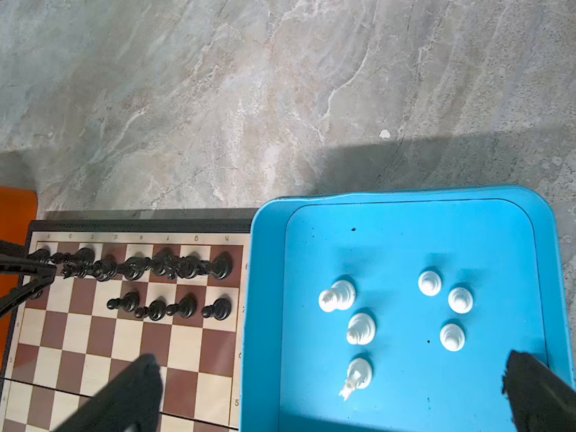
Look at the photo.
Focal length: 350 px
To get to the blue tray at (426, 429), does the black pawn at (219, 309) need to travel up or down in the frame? down
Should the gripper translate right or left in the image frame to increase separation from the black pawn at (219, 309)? right
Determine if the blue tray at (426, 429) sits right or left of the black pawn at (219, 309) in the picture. right
